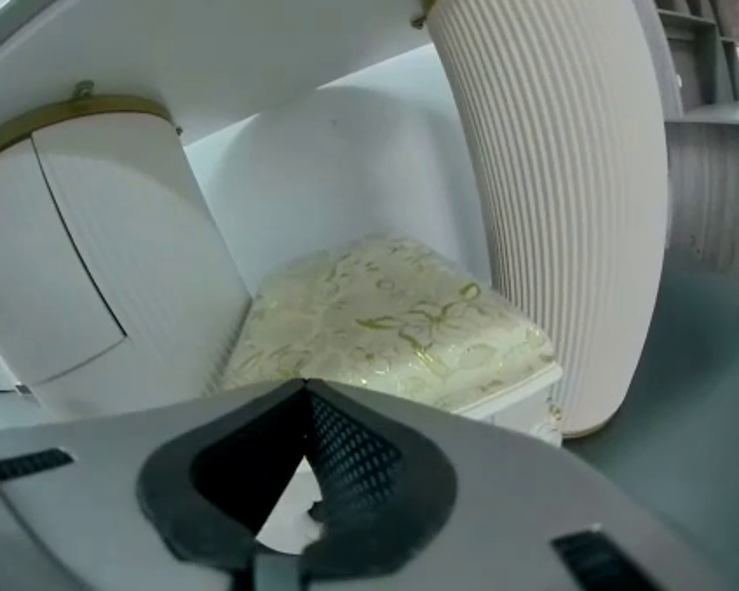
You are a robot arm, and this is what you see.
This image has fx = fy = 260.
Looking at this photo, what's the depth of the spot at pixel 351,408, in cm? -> 8.9
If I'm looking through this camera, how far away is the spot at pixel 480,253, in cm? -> 55.7
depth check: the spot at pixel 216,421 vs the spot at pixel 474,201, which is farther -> spot at pixel 474,201
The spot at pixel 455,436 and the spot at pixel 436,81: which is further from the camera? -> spot at pixel 436,81
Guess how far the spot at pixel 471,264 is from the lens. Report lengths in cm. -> 58.1
